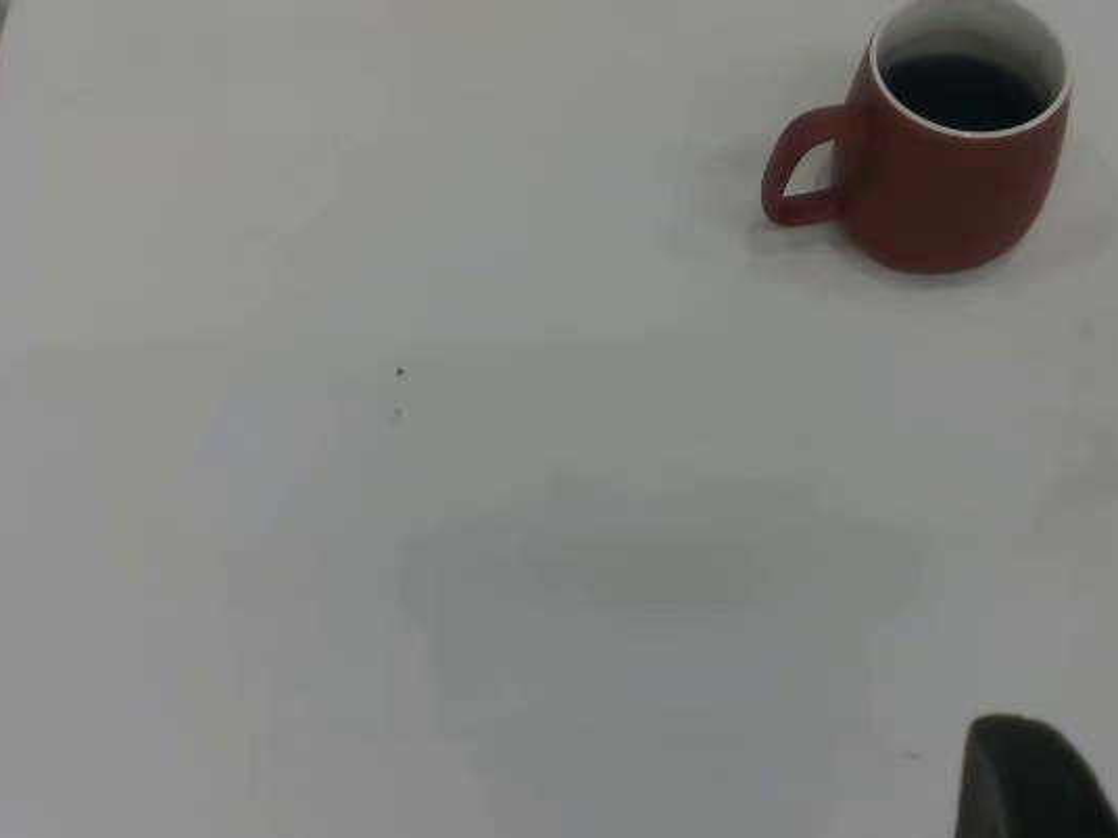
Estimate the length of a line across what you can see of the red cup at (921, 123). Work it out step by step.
Actual size ≈ 8.9 cm
Endpoints: (849, 96), (1054, 173)
Apparent size = √((1054 - 849)² + (173 - 96)²) = 219 px
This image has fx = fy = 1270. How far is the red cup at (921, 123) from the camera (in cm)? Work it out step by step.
Depth = focal length · actual size / apparent size = 1270 · 8.9 / 219 = 51.6 cm
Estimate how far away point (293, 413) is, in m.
0.535
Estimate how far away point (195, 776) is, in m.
0.465
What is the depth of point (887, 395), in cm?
53.3
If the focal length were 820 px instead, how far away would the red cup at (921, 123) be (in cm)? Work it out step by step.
Depth = focal length · actual size / apparent size = 820 · 8.9 / 219 = 33.3 cm
